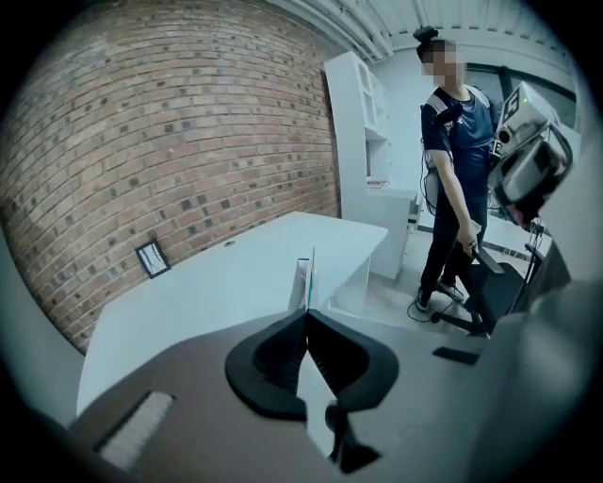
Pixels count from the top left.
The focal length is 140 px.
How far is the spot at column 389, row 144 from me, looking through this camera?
About 135.4 cm from the camera.
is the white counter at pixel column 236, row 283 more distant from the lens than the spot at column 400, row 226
nope
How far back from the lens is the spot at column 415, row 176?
About 151.5 cm from the camera.
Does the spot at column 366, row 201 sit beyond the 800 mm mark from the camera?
yep
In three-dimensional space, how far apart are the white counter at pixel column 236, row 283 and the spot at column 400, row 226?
About 114.7 cm, straight-line.
